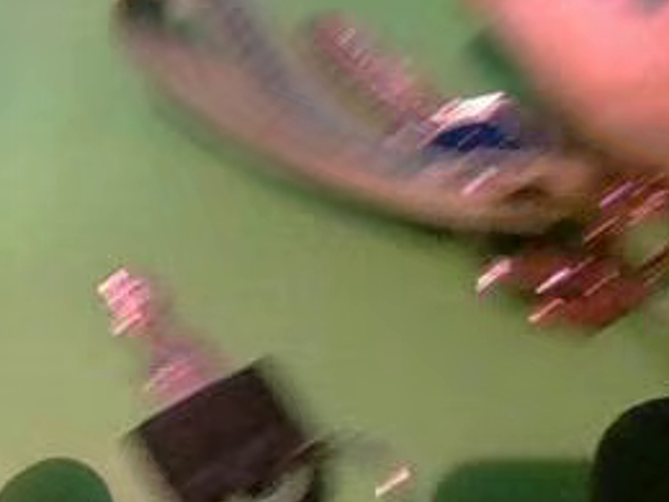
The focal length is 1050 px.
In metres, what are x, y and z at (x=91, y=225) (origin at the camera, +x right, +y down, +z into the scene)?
(-0.032, -0.003, 0.137)

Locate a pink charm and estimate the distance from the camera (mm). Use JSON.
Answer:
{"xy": [657, 3], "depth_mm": 125}

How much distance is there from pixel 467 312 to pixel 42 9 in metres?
0.08

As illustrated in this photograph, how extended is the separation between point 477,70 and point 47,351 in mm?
71

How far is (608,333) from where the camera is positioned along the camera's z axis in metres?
0.13

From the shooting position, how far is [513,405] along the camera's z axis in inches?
4.97

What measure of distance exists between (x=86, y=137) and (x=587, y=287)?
7.0 centimetres

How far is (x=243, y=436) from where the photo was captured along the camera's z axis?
121 mm

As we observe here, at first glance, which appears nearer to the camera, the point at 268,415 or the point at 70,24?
the point at 268,415

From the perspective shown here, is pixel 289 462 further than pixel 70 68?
No

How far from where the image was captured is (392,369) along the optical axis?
0.419 feet

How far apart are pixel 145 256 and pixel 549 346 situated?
0.172ft

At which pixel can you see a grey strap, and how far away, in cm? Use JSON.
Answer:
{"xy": [294, 93], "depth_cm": 14.2}

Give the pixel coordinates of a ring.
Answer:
[225, 441]

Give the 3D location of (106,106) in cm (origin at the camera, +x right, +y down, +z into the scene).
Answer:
(-3.2, -2.0, 14.6)

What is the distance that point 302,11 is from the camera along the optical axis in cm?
15.5

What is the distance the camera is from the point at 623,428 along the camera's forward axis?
100 mm

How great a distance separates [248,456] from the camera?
0.12 metres

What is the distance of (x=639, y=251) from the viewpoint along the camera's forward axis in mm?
130
